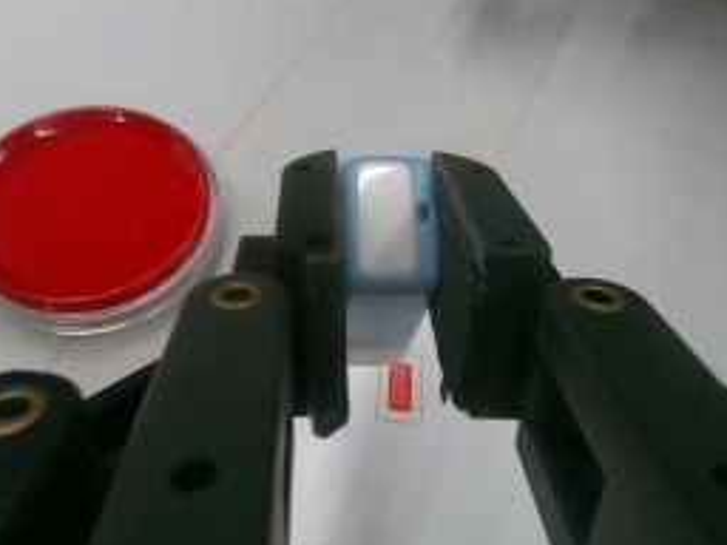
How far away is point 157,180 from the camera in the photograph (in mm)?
196

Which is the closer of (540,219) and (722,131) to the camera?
(540,219)

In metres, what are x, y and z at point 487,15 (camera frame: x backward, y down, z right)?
(-0.279, -0.117, 0.056)

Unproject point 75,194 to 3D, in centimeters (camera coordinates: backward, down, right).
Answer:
(-19.0, -2.5, -9.1)

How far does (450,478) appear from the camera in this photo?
0.176 m

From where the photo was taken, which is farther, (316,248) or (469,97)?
(469,97)

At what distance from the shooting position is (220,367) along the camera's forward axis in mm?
66

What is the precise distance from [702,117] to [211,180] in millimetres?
208

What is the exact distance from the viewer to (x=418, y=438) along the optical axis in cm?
18.0

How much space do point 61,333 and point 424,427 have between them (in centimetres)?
11.1

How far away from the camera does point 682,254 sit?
0.227m

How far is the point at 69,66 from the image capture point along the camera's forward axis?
23.1 cm

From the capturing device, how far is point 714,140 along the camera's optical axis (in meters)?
0.259

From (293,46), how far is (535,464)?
21.3 centimetres

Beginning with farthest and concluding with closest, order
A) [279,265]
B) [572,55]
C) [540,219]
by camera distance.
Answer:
[572,55]
[540,219]
[279,265]

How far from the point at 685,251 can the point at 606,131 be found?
0.192 feet

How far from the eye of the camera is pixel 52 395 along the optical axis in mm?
62

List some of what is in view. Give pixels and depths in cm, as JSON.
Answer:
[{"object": "small pale blue stamp", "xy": [384, 242], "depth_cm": 10.3}, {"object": "dish", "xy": [83, 217], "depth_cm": 18.6}]
